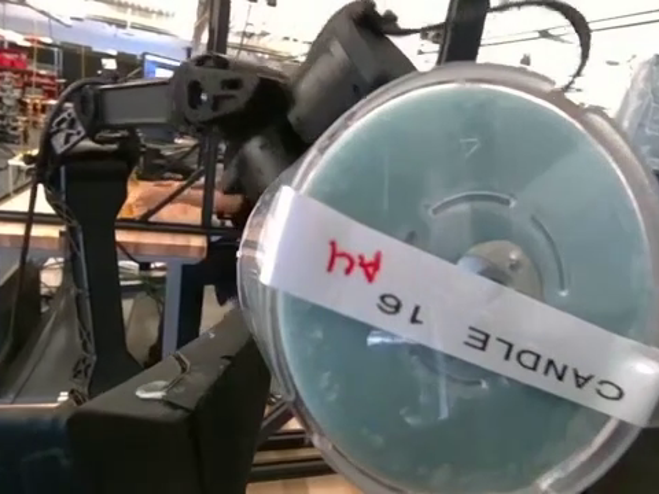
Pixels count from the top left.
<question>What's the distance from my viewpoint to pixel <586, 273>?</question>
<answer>The depth is 7.8 cm.</answer>
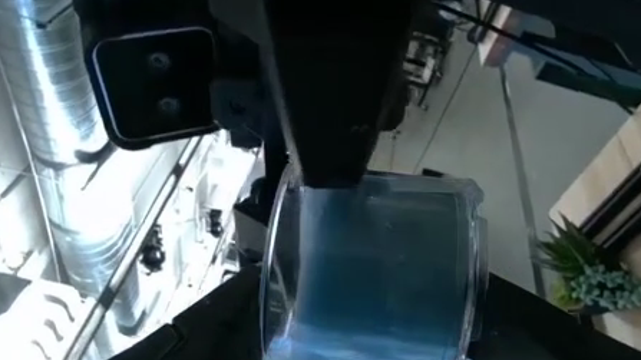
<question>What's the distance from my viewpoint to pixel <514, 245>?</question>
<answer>The depth is 284.2 cm.</answer>
